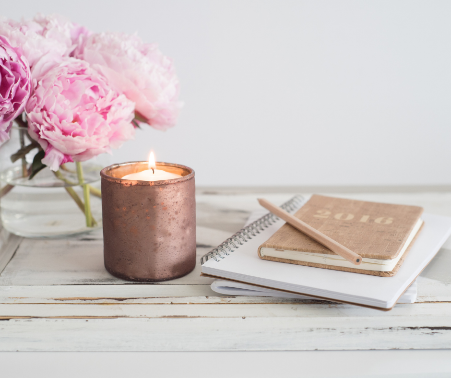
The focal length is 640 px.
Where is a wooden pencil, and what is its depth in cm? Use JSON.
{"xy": [312, 232], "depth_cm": 55.0}
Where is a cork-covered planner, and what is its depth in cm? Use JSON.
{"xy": [351, 232], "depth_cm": 57.0}
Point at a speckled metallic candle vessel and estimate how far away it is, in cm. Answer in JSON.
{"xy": [148, 223], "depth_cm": 52.5}
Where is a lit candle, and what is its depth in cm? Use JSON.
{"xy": [151, 173], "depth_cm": 55.6}
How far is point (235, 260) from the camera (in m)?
0.541
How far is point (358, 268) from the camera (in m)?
0.520
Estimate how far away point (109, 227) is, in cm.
54.0
